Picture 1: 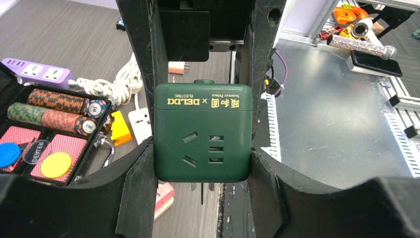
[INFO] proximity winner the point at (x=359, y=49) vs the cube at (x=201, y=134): cube at (x=201, y=134)
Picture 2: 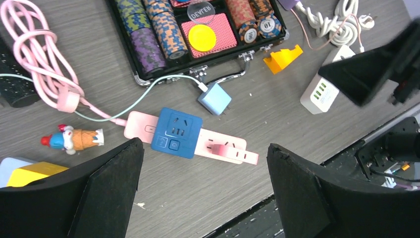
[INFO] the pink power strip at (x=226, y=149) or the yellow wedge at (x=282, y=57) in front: pink power strip
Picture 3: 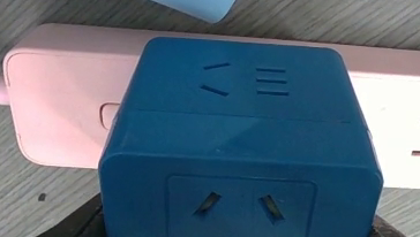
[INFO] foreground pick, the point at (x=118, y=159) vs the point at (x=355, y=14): point at (x=118, y=159)
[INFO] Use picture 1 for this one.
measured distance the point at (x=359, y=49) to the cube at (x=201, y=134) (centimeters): 86.2
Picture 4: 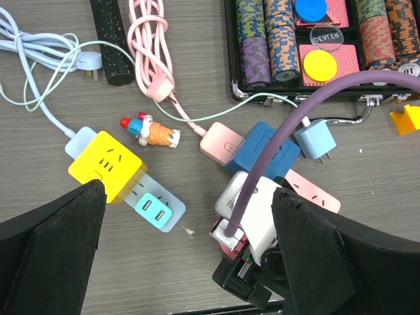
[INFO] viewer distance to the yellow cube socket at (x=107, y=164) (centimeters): 29.8
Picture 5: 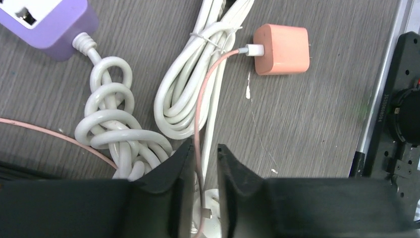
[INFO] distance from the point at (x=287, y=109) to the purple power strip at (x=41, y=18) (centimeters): 21.4
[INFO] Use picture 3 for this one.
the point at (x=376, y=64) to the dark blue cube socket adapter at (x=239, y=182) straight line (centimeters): 8.2
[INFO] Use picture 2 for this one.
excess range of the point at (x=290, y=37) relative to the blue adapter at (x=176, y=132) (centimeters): 16.7
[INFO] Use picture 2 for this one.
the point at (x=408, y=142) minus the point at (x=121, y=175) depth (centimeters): 32.7
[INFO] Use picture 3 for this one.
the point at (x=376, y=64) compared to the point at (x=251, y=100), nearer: point at (x=251, y=100)
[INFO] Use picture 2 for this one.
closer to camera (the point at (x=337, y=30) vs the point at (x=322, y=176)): point at (x=322, y=176)
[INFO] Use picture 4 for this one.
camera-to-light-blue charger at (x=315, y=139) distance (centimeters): 39.1
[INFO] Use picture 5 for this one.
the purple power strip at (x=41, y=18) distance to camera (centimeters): 13.9
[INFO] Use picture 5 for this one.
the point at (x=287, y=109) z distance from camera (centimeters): 22.5
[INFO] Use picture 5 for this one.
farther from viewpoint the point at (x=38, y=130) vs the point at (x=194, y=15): point at (x=194, y=15)
